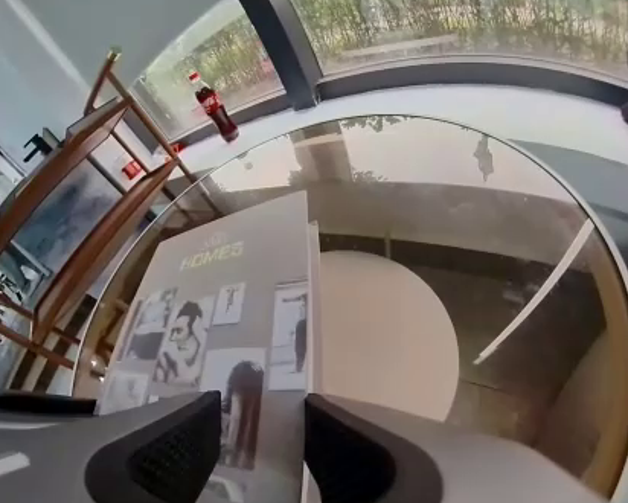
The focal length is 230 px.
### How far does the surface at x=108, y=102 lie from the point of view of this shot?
415 millimetres

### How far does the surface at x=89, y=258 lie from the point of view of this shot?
398 millimetres

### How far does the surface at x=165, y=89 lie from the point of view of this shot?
830 millimetres

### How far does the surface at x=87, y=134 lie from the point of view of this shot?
359 millimetres

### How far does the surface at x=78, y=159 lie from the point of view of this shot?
478 millimetres

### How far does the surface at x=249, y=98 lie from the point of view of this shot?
796 millimetres

